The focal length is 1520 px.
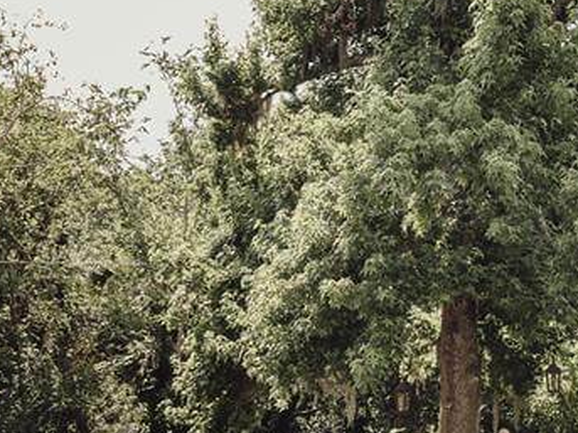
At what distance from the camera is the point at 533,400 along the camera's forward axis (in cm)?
2941

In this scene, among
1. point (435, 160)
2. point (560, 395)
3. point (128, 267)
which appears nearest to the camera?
point (435, 160)

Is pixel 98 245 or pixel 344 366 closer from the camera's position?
pixel 344 366

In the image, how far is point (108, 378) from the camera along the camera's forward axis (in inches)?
1320

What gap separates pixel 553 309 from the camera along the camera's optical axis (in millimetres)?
21528

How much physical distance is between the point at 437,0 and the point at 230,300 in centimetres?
668

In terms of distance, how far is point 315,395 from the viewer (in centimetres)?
2791

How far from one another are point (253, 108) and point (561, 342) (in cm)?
734

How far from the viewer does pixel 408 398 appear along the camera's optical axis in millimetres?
33757

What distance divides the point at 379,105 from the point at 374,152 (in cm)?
69

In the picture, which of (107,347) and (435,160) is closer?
(435,160)

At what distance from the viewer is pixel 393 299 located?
21526 millimetres

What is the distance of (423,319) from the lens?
26.3 metres

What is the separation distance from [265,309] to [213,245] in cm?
586

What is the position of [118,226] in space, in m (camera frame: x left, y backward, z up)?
(3.82, -35.46, -0.23)

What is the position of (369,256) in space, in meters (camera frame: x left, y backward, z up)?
(-1.17, -22.11, -0.59)

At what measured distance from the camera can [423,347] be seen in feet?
89.8

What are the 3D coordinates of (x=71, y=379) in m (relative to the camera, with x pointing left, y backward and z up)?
(4.54, -32.97, -3.45)

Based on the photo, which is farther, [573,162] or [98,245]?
[98,245]

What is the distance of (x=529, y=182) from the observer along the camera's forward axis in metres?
21.8

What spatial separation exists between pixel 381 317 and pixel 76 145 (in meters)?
13.5

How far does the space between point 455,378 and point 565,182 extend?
4.16 metres

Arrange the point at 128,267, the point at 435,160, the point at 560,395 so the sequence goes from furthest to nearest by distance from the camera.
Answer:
the point at 128,267, the point at 560,395, the point at 435,160
